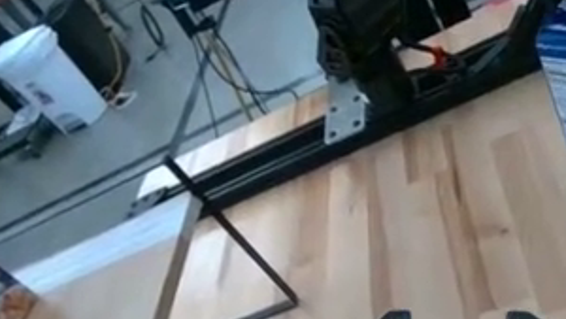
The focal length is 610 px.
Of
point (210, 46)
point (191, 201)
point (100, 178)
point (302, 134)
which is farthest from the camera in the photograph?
point (100, 178)

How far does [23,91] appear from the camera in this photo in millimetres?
4237

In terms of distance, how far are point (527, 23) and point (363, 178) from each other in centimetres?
22.6

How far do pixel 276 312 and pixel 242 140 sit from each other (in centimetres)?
34.4

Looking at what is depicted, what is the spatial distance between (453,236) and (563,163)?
0.113m

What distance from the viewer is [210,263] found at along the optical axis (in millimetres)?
680

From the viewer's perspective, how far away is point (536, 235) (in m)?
0.446

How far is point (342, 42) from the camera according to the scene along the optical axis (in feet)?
2.010

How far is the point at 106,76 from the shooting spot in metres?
4.718

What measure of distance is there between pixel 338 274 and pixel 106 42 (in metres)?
4.682

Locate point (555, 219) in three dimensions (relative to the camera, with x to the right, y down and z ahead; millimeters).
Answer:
(211, 45, 446)

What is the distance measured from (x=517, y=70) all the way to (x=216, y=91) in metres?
3.146

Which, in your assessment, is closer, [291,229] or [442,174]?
[442,174]

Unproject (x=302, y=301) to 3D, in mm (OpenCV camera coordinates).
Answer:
(18, 127, 545)

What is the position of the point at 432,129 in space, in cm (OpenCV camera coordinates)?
(15.8, -3.3, 63.5)

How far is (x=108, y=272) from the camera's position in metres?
0.456

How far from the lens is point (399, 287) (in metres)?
0.490

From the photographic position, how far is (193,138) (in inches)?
131.68

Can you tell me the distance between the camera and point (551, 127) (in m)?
0.529

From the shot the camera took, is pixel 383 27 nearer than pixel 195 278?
Yes

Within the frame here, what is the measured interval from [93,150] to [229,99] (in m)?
1.026

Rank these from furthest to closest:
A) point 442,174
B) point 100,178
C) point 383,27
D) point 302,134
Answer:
point 100,178
point 302,134
point 383,27
point 442,174

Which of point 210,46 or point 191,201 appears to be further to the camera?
point 210,46
